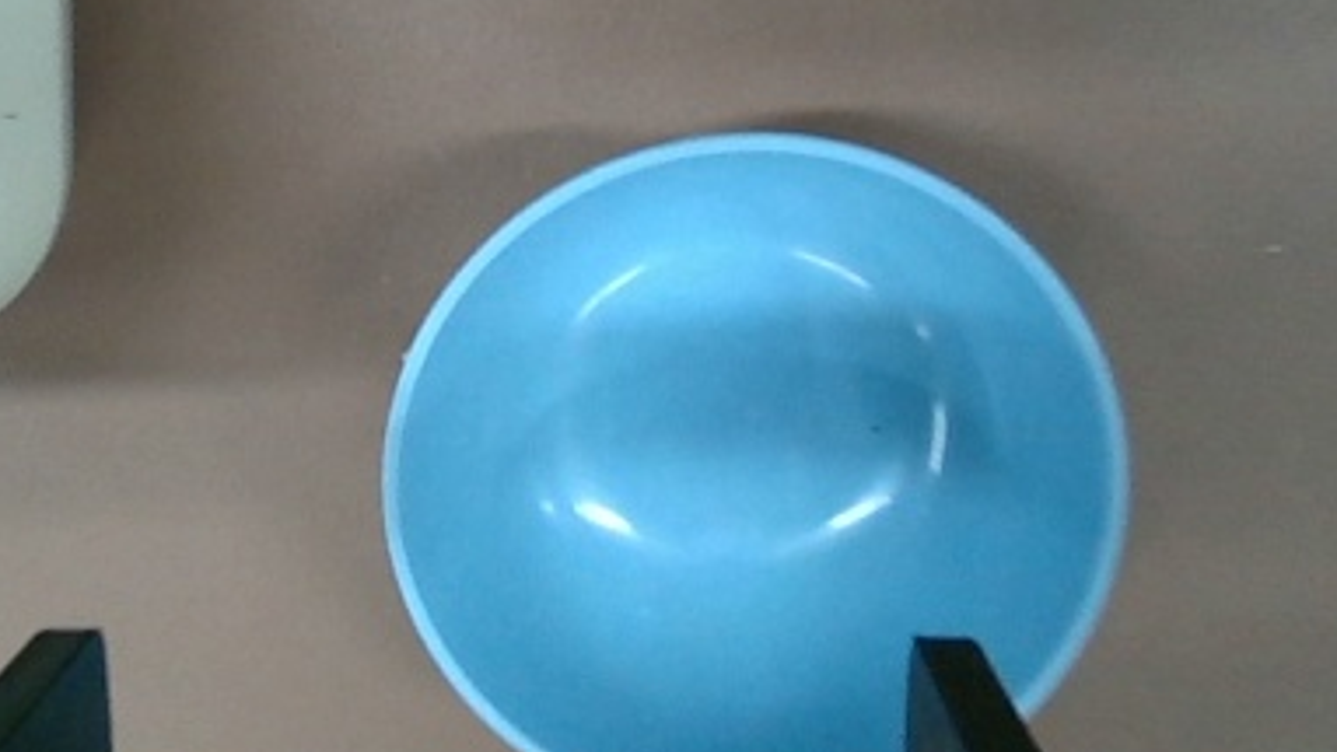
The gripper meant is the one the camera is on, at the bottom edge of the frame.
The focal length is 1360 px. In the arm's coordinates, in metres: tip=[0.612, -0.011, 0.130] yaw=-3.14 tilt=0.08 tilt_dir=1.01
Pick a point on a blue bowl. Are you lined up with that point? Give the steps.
Blue bowl: at (757, 414)
Spot straight below the gripper: (569, 401)
Offset right in the image: about 0.040 m
Offset up in the image: about -0.004 m
Image right, in the arm's axes = (cos(yaw), sin(yaw)) = (cos(-3.14), sin(-3.14)) = (-1.000, -0.002)
Image up, in the arm's axes = (-sin(yaw), cos(yaw)) = (0.002, -1.000)
Move = offset right * image right + offset up * image up = 0.040 * (-1.000, -0.002) + (-0.004) * (0.002, -1.000) = (-0.040, 0.004) m
Target = tip + move = (0.612, -0.011) + (-0.040, 0.004) = (0.572, -0.007) m
Distance to move = sqrt((-0.040)^2 + 0.004^2) = 0.040 m
Lined up (within 0.02 m)? 0.040 >= 0.02, so no
